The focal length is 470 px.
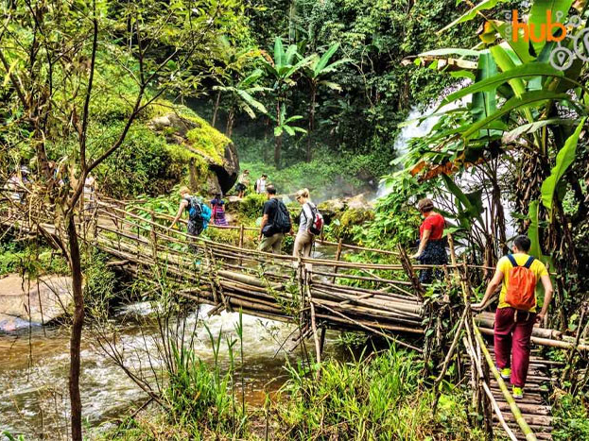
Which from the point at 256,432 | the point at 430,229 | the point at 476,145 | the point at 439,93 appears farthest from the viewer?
the point at 439,93

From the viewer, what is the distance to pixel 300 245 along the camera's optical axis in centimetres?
660

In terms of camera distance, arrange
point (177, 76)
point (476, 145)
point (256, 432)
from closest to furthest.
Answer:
point (177, 76) < point (256, 432) < point (476, 145)

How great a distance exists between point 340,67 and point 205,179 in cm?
1038

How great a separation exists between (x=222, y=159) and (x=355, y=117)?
29.1 ft

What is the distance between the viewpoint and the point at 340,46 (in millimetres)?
20643

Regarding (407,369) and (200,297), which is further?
(200,297)

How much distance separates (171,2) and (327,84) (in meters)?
18.1

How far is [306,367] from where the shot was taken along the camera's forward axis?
176 inches

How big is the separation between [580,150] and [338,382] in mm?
2907

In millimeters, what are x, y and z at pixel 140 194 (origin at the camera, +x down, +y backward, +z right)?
(-685, -12073, -3989)

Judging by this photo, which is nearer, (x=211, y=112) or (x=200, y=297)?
(x=200, y=297)

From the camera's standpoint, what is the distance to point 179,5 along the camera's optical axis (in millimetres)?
2540

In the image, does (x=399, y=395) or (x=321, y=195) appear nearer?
(x=399, y=395)

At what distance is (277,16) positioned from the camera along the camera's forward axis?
21647 millimetres

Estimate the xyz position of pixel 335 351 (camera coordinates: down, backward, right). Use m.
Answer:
(1.79, -6.40, 0.55)

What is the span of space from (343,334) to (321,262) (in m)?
1.77

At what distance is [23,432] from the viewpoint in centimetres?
446

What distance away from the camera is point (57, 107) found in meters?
2.74

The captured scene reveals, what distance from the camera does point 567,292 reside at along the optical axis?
4261 millimetres

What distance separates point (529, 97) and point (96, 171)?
9411 mm

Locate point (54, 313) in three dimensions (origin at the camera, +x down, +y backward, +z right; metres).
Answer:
(1.48, -7.37, -3.81)

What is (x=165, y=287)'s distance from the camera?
3746 millimetres
